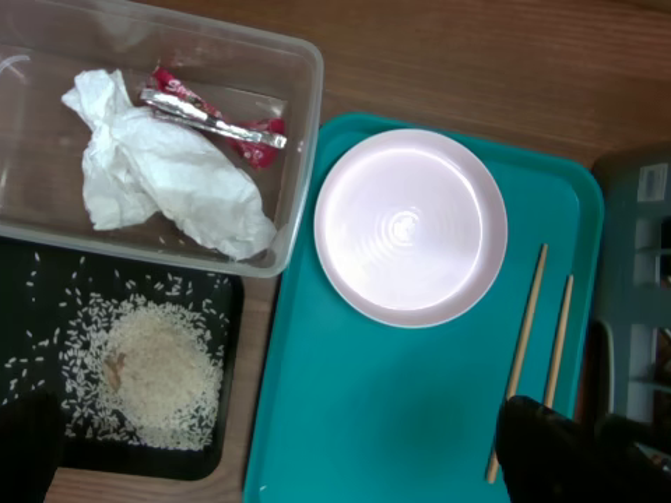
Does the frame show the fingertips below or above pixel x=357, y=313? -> below
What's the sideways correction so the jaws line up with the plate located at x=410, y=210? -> right: 123 mm
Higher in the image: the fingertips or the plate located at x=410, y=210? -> the plate located at x=410, y=210
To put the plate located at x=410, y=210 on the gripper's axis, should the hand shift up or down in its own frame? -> down
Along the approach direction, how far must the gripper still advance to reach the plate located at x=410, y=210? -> 347 mm
